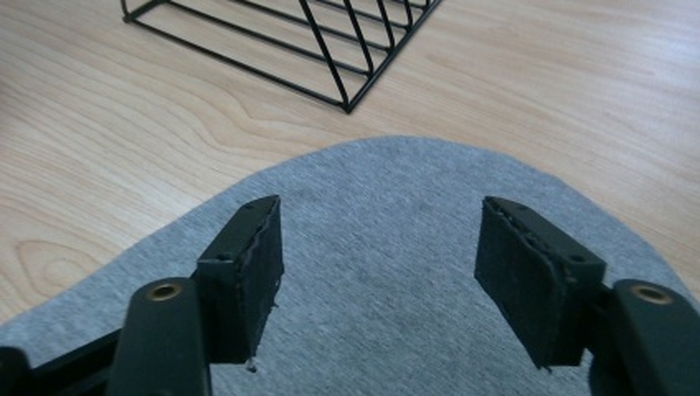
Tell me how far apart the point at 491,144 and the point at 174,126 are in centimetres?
18.3

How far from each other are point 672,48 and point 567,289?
0.300 m

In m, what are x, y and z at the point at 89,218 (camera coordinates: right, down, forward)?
(-0.127, 0.010, 0.174)

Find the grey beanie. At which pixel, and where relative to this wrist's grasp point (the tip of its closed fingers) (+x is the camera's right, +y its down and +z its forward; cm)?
(380, 190), offset (0.7, -1.0, 6.7)

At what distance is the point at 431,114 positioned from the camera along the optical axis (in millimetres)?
216

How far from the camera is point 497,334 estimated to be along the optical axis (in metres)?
0.142

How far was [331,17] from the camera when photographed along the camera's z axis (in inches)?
10.63

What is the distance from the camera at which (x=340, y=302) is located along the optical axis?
0.150 metres

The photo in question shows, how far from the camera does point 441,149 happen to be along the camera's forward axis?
7.64 inches

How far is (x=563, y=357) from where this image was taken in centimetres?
6.9

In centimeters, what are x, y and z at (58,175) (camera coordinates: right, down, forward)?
(-15.3, -1.2, 18.7)

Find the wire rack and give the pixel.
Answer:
(331, 42)

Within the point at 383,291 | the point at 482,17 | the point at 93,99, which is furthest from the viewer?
the point at 482,17

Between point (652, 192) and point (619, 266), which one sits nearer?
point (619, 266)

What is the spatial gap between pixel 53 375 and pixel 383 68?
0.223 m

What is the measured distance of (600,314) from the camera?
0.063 m

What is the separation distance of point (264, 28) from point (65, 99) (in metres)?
0.136

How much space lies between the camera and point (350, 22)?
26.7 centimetres

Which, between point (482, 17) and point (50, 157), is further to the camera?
point (482, 17)
